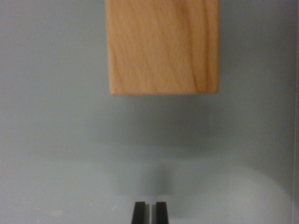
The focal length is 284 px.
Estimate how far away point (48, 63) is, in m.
0.154
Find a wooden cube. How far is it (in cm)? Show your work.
Pixel: (163, 47)
Edge pixels: (108, 48), (218, 48)
Apparent size = 218 − 108 = 110 px
Actual size ≈ 4.4 cm
Distance from the camera = focal length × actual size ÷ apparent size = 284 × 4.4 ÷ 110 = 11.4 cm
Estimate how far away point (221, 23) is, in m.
0.152
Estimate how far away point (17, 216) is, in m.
0.163
